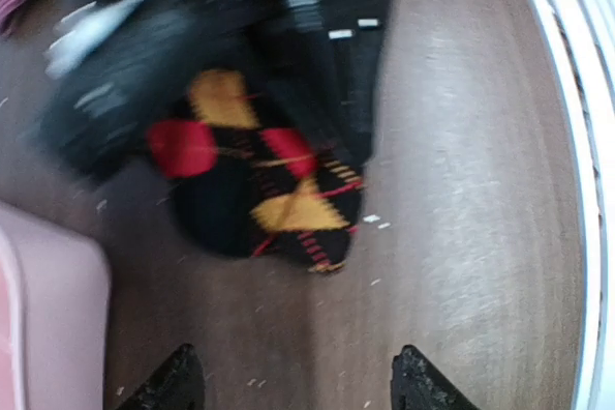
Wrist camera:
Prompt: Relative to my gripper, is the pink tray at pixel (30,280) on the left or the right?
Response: left

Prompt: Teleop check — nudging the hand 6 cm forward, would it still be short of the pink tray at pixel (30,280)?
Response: No.

